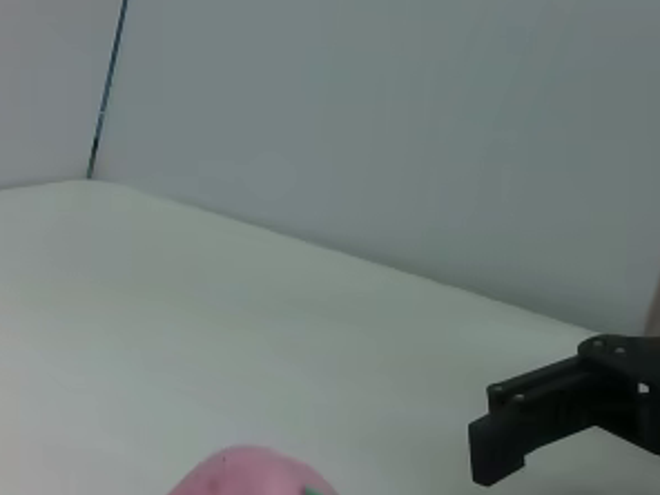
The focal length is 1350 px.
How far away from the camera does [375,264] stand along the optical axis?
825mm

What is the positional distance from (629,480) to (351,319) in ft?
0.604

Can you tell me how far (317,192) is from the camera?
844mm

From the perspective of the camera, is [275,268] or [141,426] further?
[275,268]

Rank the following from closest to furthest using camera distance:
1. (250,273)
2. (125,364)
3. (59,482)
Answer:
(59,482), (125,364), (250,273)

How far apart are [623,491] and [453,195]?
31.2 centimetres

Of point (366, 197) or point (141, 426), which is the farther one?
point (366, 197)

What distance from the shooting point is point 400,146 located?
0.825 metres

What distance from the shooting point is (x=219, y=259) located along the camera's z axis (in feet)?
2.458

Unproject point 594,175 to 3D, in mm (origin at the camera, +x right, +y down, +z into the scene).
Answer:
(153, -42, 795)

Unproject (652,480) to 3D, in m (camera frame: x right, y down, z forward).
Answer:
(0.131, 0.095, 0.558)

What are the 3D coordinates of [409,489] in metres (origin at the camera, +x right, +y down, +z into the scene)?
(0.028, 0.087, 0.488)

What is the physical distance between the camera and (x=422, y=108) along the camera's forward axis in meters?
0.817

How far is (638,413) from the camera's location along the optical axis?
0.375m

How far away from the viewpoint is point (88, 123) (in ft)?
2.796

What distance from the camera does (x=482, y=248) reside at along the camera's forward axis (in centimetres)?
82.0

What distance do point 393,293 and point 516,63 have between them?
6.11 inches

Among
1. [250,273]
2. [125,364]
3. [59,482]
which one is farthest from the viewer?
[250,273]

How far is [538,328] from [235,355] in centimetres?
23.3

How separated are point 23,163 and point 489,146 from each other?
0.906 feet

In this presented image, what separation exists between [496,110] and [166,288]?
247 millimetres

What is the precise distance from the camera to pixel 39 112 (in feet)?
2.615

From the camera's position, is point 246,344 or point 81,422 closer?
point 81,422
